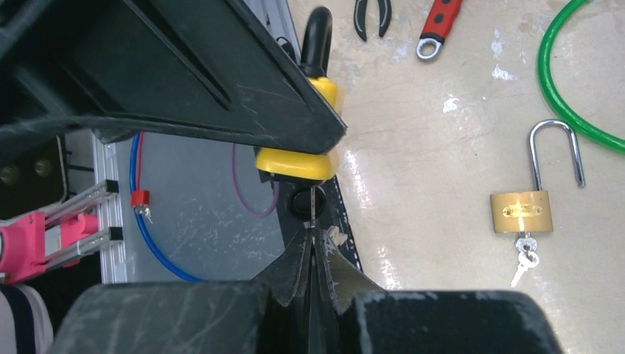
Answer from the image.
Operator: What depth would a depth sensor at the camera report for the spot at (570, 271)?
Robot: around 341 millimeters
Operator: What depth would a depth sensor at the camera report for the spot at (569, 17)?
Robot: around 369 millimeters
Operator: What depth would a depth sensor at the camera report for the spot at (133, 238)?
Robot: around 663 millimeters
Operator: What depth would a depth sensor at the camera report for the spot at (19, 270)?
Robot: around 756 millimeters
Operator: What depth would a depth sensor at the camera report for the spot at (435, 276)?
Robot: around 401 millimeters
